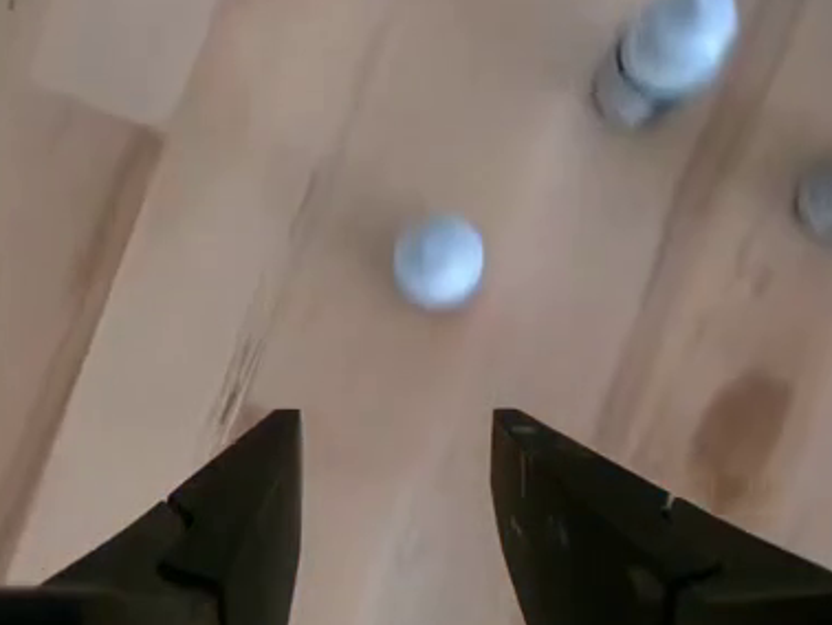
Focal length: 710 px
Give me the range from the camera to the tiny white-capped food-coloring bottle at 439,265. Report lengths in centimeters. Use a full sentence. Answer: Looking through the camera, the tiny white-capped food-coloring bottle at 439,265 is about 13.1 centimeters away.
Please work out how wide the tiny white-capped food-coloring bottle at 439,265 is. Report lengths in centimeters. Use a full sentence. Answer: The span of the tiny white-capped food-coloring bottle at 439,265 from edge to edge is 1.7 centimeters.
